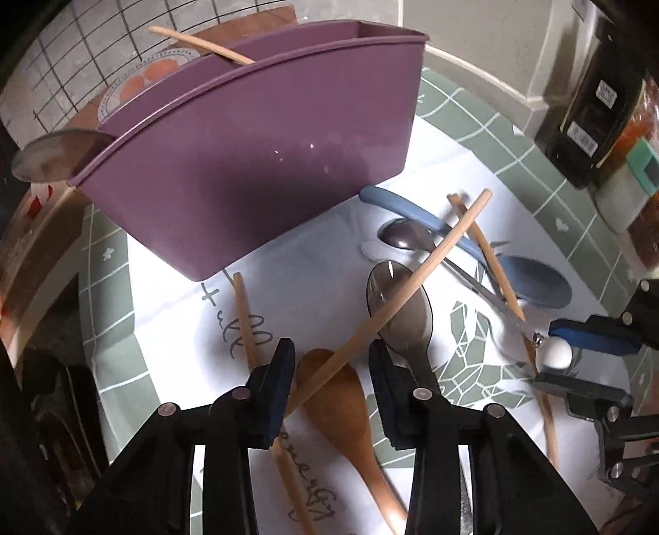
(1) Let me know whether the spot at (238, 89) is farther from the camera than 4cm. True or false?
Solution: true
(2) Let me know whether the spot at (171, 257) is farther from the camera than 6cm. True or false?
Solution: true
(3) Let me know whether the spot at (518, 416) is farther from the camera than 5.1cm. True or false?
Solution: true
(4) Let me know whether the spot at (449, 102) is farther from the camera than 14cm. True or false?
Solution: true
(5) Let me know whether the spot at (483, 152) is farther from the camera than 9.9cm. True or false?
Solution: true
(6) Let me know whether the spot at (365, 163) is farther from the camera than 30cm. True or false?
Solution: false
